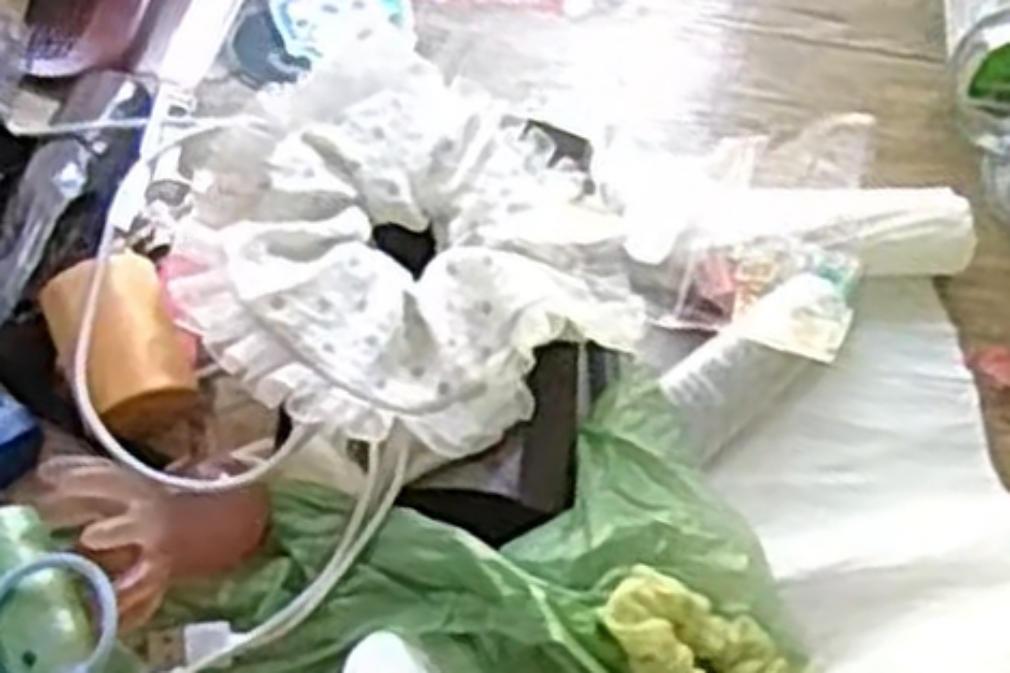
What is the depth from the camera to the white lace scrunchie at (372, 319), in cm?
49.9
